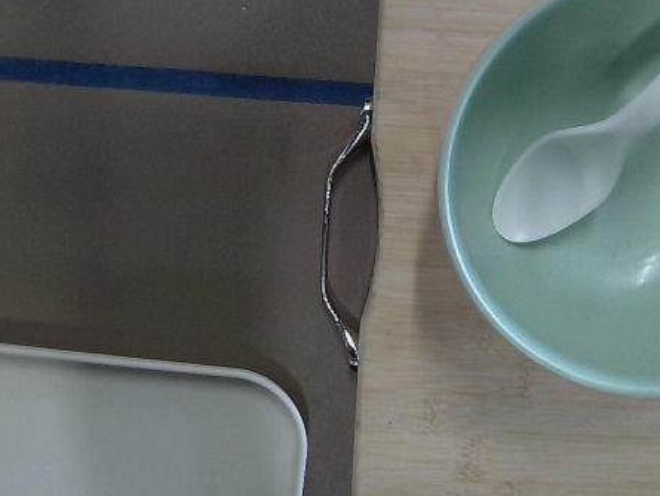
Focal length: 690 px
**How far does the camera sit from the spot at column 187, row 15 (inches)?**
11.6 inches, roughly.

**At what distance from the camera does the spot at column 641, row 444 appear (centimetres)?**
About 29.4 centimetres.

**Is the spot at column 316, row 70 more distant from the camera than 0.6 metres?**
No.

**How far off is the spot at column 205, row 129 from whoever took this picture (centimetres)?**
The camera is 30.1 centimetres from the spot at column 205, row 129.

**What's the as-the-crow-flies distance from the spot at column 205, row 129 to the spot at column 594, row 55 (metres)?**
Around 0.161 metres.

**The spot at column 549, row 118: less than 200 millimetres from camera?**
No.

